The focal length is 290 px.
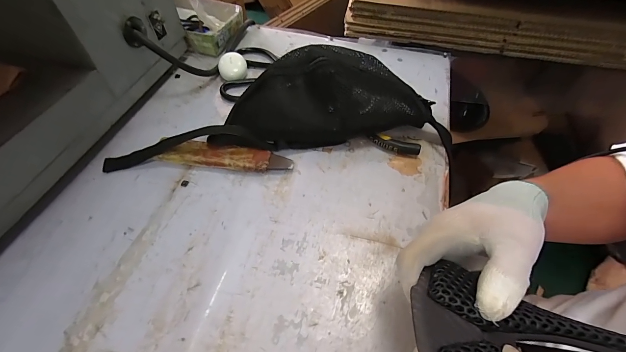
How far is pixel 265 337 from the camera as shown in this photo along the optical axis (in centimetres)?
27.2

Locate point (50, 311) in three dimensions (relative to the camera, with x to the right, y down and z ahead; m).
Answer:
(-0.258, 0.133, 0.285)

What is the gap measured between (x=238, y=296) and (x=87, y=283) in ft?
0.524

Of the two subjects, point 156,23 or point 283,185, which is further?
point 156,23

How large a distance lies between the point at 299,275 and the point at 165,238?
0.160 meters

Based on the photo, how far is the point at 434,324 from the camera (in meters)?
0.193

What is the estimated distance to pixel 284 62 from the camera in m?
0.386

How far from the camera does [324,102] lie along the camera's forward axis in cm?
39.8

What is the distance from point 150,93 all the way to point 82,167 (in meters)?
0.159

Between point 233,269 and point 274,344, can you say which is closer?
point 274,344

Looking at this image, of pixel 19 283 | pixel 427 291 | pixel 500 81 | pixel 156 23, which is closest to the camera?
pixel 427 291

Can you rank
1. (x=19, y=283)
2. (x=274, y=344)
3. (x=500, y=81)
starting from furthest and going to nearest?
(x=500, y=81) → (x=19, y=283) → (x=274, y=344)

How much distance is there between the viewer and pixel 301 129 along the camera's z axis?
0.388m

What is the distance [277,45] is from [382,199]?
37.8 cm

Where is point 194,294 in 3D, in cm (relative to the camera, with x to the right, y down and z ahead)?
(-12.1, 12.1, 29.5)

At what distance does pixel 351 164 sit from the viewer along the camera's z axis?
39.1 centimetres

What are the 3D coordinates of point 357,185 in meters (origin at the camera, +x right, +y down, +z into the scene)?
(0.058, 0.012, 0.373)

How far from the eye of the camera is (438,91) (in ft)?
1.581

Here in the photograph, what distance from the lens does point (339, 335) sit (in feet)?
0.898

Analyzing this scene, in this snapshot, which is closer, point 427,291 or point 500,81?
point 427,291

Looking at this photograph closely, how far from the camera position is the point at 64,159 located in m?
0.355

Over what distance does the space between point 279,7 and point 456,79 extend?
1694 millimetres

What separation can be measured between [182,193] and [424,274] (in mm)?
293
